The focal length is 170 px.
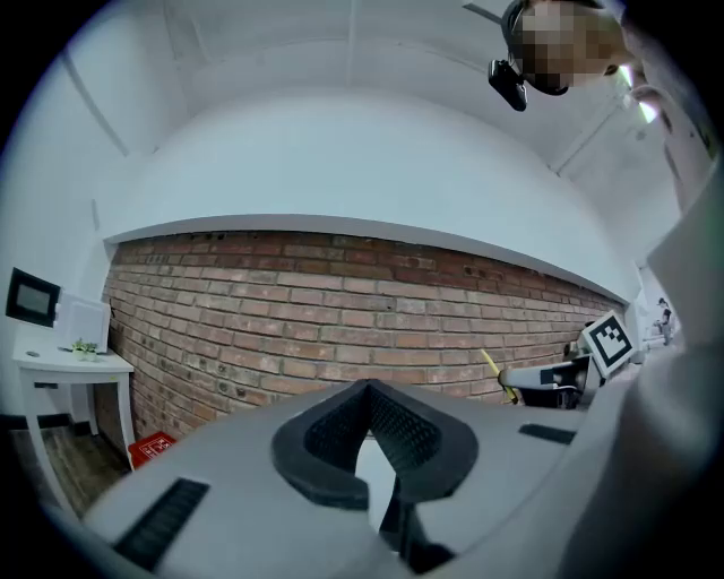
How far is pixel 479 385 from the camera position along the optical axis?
51.6 centimetres

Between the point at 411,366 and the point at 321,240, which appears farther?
the point at 321,240

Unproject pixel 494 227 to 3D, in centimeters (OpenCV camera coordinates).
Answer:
(52.2, -25.5, 56.0)

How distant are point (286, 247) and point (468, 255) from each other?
2.502ft

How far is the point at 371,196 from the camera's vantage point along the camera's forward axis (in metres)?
0.539

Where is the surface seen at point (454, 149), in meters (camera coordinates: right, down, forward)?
(0.485, -0.765, 0.697)

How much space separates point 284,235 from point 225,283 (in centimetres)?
29.8

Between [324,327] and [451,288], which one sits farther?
[451,288]

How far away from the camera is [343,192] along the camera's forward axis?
53.4cm

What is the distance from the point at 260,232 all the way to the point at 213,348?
0.489m

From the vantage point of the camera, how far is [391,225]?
0.525 metres

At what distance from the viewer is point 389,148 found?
63.8cm

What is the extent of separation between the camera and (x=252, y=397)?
0.447 meters

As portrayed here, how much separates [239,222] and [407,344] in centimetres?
74.4

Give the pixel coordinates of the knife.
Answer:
(494,368)

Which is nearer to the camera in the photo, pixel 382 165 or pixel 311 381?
pixel 311 381

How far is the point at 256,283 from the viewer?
1.846 ft

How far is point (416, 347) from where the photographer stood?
1.786 ft
